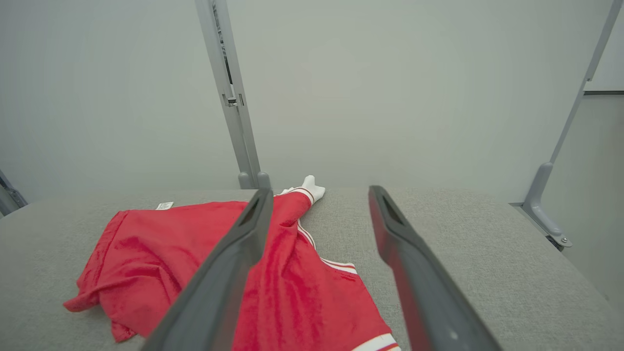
Q: Which of these is closer to the viewer: the surface at [321, 322] or the surface at [225, 276]?
A: The surface at [225, 276], it seems.
Q: What's the depth to the surface at [302, 130]?
A: The depth is 75.2 cm.
Q: Camera-to-surface at [329, 204] range?
A: Looks like 43.2 cm.
Q: From this vantage point, how far off is the surface at [409, 98]?
A: 68.1 cm, roughly.
